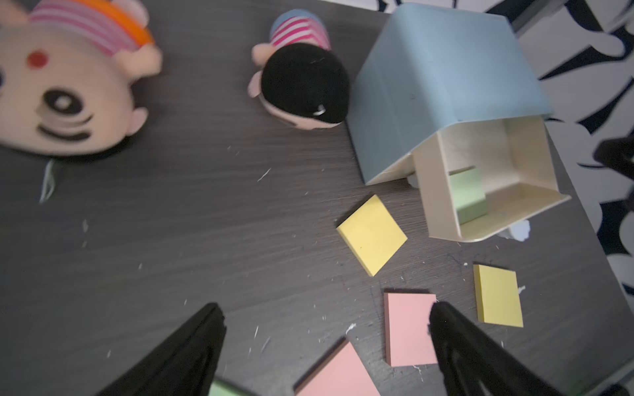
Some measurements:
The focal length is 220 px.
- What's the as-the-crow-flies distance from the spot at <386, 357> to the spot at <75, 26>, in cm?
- 48.3 centimetres
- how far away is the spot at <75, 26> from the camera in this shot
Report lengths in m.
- 0.221 metres
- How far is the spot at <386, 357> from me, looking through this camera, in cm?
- 27.8 centimetres
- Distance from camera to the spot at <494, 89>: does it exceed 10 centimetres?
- yes
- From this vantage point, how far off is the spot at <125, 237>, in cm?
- 23.5 centimetres
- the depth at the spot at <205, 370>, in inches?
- 3.4 inches
